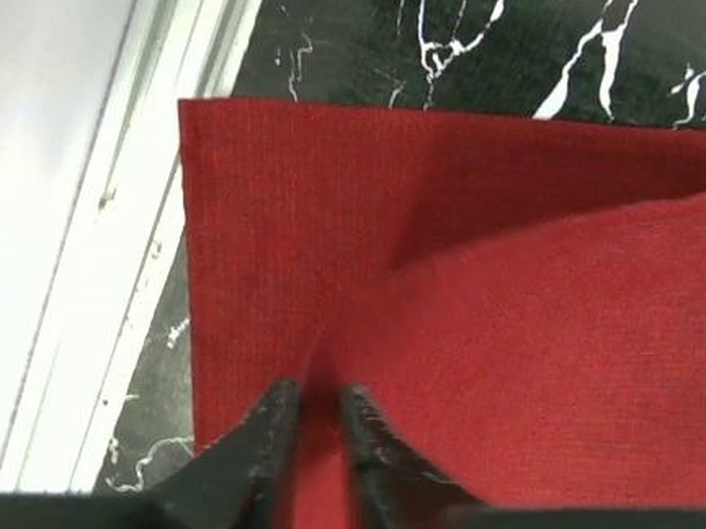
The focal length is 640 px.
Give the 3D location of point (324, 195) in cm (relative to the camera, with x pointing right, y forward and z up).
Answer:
(-1.2, 26.0, 2.8)

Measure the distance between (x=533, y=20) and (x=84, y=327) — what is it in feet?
0.74

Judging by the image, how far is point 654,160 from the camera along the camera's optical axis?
244 millimetres

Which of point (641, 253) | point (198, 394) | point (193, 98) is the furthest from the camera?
point (198, 394)

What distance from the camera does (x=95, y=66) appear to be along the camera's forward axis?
26.1 cm

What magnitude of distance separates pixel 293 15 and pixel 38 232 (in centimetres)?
14.4

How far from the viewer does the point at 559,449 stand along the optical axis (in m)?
0.26

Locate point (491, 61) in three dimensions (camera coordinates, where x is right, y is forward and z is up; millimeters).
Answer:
(51, 244, 75)

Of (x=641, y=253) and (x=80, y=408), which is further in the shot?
(x=80, y=408)

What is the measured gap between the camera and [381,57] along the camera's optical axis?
247 millimetres

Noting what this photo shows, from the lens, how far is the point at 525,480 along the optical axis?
0.844 feet

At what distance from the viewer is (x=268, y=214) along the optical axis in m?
0.26

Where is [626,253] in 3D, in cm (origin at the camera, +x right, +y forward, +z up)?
(9.8, 23.3, 0.4)

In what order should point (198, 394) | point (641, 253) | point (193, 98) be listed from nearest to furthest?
point (641, 253) < point (193, 98) < point (198, 394)

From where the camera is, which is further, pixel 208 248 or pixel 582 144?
pixel 208 248

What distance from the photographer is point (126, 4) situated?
0.26 m

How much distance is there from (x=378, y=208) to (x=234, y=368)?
95mm

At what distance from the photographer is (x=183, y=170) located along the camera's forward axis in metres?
0.26

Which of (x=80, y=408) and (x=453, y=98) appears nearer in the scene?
(x=453, y=98)

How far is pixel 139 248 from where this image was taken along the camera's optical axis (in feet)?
0.90

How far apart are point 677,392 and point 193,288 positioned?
0.662 ft

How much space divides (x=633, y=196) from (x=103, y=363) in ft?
0.78

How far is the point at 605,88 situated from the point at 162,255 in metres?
0.19
